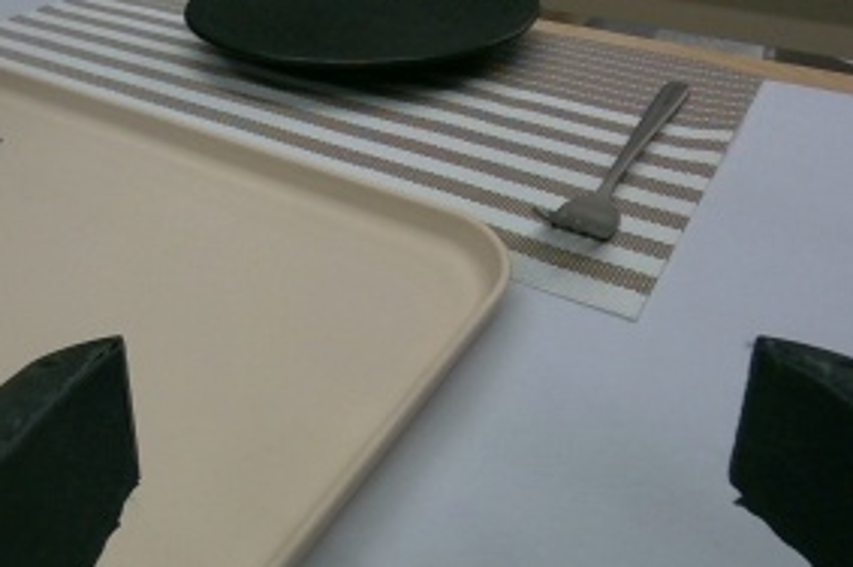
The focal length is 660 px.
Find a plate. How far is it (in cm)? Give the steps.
Pixel: (336, 13)
Endpoints: (185, 13), (538, 13)
Size in pixels = 538 − 185 = 353 px
Physical size ≈ 20.1 cm
Depth = focal length × physical size / size in pixels = 660 × 20.1 / 353 = 37.6 cm
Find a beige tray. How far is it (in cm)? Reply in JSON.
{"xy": [296, 294], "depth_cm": 21.7}
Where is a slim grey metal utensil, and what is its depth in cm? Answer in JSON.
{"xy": [589, 218], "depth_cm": 24.8}
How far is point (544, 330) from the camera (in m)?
0.21
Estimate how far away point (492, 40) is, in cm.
34.1
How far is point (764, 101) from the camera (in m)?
0.33
